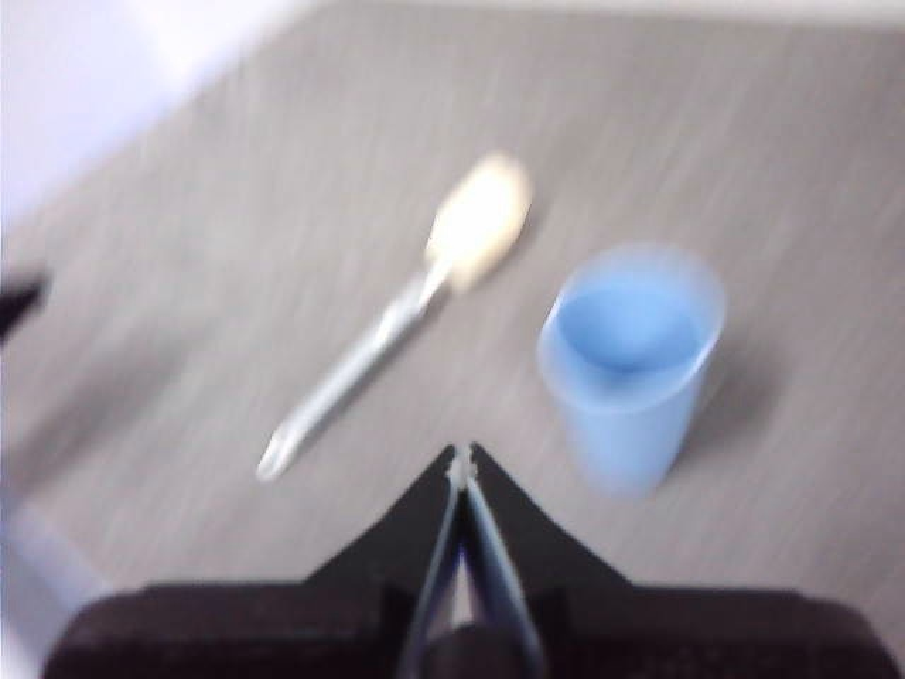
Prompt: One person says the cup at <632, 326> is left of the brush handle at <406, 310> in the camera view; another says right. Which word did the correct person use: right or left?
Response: right

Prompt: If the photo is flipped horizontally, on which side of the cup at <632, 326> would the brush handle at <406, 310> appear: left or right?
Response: right

